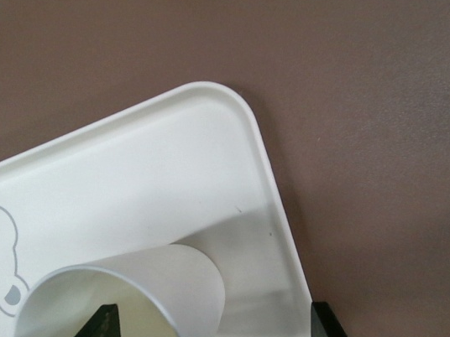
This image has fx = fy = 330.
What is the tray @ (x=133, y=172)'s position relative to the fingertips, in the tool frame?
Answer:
Left by 5.3 centimetres, up by 6.6 centimetres and forward by 4.7 centimetres.
